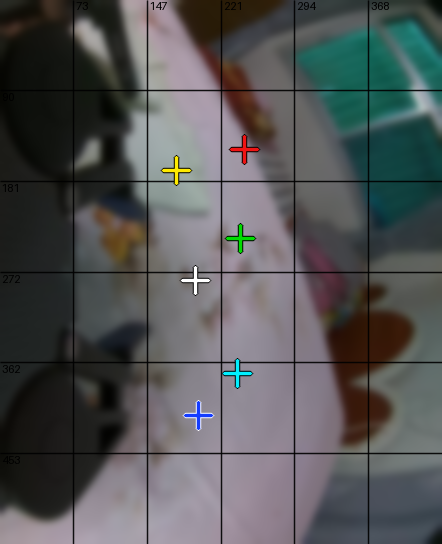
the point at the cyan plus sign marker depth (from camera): 0.291m.
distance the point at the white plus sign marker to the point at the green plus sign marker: 0.132m.
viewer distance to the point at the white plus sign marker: 0.280m.
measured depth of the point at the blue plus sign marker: 0.227m.
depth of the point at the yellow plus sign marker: 0.295m.
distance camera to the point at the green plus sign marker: 0.380m.
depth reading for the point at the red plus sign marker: 0.471m.
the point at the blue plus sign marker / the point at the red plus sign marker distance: 0.470m.
